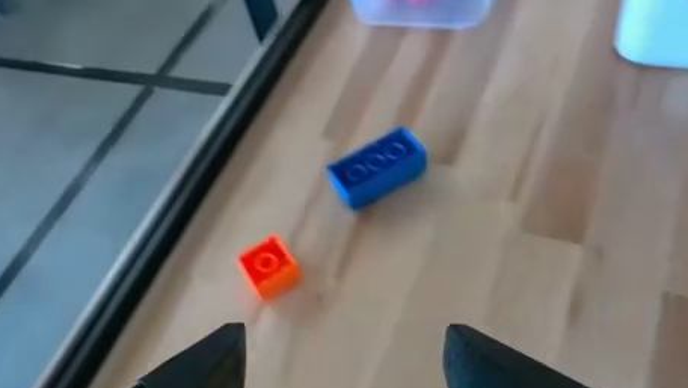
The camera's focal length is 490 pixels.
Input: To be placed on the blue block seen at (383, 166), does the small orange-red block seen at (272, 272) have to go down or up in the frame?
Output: Up.
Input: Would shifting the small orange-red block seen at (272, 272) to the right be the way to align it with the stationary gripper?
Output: Yes.
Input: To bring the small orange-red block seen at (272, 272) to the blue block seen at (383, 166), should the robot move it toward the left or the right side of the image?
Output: Right.
